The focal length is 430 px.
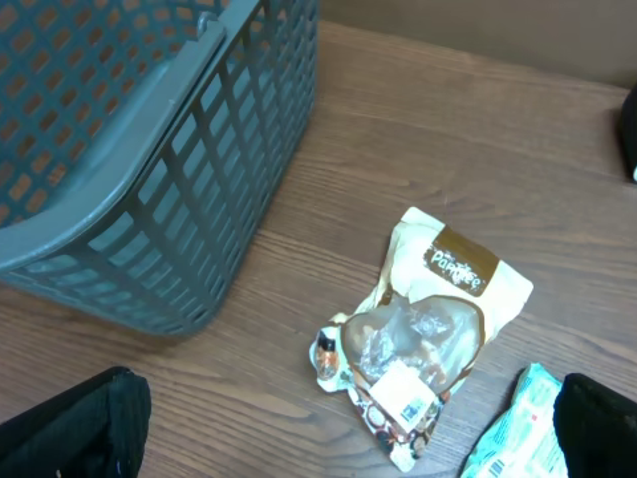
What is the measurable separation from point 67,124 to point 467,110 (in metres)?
0.488

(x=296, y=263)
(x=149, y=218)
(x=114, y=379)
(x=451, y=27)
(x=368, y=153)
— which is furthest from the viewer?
(x=451, y=27)

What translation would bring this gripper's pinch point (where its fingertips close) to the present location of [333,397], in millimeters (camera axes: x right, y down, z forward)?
(9, 116, 312)

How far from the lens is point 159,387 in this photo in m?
0.426

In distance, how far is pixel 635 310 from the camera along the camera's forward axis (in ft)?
1.383

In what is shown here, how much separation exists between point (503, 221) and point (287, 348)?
281 mm

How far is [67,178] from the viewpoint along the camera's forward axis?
51.1 cm

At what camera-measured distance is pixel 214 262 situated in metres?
0.364

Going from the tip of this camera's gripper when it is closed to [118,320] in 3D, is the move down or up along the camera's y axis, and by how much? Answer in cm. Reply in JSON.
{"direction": "down", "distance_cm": 2.9}

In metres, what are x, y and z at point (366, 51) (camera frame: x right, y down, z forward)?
(0.073, -0.280, 0.638)

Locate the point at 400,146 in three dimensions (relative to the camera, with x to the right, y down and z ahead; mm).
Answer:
(105, -118, 545)

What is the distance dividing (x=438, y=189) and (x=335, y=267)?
160 mm

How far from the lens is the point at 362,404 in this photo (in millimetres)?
376

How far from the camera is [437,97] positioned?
22.98 inches

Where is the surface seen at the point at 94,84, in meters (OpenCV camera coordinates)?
(-0.262, -0.182, 0.523)

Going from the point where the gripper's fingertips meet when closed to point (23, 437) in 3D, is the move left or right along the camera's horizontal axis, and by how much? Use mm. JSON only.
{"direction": "left", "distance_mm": 49}

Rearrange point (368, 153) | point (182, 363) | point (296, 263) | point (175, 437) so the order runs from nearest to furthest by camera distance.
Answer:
point (175, 437)
point (182, 363)
point (296, 263)
point (368, 153)

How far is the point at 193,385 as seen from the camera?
42.4 centimetres

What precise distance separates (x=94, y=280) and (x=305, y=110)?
0.323 metres

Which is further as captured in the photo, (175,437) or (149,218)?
(175,437)

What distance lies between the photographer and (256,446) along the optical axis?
15.49 inches

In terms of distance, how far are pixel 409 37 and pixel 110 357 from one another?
23.07 inches

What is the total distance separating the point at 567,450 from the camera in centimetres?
8.7

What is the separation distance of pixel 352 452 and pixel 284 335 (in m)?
0.127

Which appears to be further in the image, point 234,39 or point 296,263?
point 296,263

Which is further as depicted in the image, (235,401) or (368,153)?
(368,153)

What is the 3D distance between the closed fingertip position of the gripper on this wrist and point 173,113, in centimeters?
18.9
